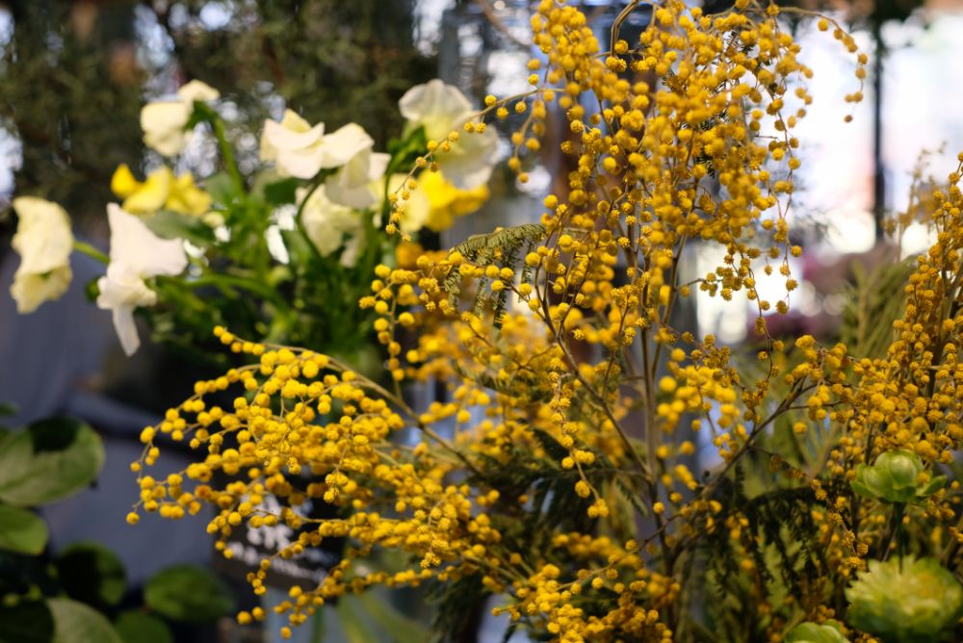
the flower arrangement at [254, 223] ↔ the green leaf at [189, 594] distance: 26.9 centimeters
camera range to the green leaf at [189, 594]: 93.2 centimeters
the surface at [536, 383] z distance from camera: 64.5 centimeters
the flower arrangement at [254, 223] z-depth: 79.5 centimeters
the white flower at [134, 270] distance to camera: 74.8 centimeters
